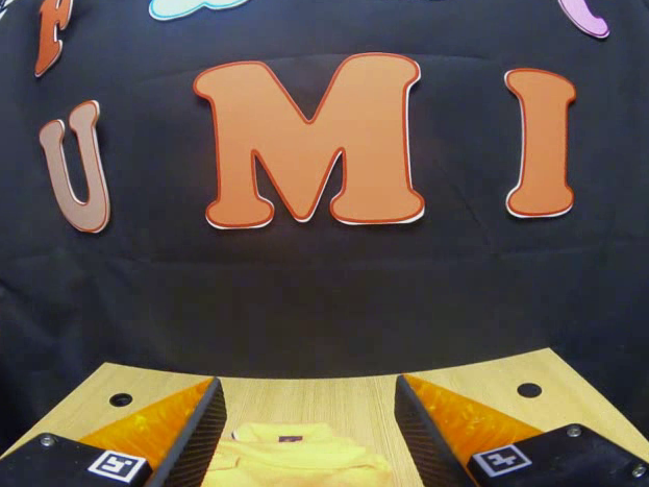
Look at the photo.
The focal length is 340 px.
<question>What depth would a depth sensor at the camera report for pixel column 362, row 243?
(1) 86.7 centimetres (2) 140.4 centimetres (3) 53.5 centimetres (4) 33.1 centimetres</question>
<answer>3</answer>
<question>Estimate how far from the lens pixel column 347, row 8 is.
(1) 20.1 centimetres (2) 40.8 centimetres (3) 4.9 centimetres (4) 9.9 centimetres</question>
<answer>2</answer>
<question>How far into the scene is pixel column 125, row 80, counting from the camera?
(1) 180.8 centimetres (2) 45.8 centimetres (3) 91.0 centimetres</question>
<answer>2</answer>
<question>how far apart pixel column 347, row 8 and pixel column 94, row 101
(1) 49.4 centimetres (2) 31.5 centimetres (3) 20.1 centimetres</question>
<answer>1</answer>
